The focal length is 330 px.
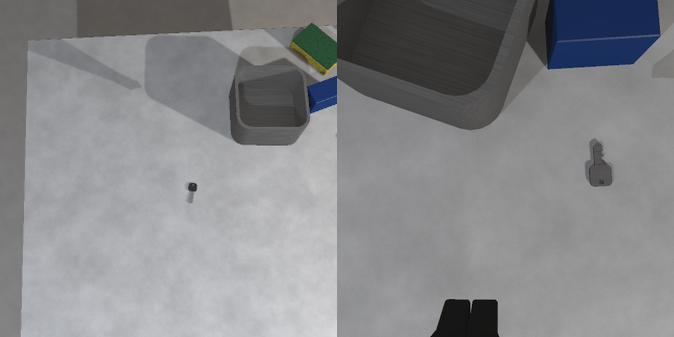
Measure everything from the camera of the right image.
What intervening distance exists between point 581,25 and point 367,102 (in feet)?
0.621

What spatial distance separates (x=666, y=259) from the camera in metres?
0.280

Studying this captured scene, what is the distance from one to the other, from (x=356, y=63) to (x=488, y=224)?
0.602 feet

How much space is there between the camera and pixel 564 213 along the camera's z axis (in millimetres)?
283

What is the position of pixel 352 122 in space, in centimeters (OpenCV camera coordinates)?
(-13.5, -4.1, 29.0)

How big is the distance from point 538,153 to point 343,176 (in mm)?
172

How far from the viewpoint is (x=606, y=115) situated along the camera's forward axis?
28.9 centimetres

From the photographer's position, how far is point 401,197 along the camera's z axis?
11.22 inches

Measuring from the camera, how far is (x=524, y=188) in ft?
0.934

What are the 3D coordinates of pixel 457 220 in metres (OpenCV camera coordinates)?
(-0.041, 0.044, 0.283)

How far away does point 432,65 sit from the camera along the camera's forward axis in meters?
0.290

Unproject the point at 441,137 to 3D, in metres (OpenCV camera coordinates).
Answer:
(-0.056, -0.027, 0.289)

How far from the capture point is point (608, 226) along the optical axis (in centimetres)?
28.2

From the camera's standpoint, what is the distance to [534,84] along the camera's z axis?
0.956 feet

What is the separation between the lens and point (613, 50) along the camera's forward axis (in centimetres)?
26.0
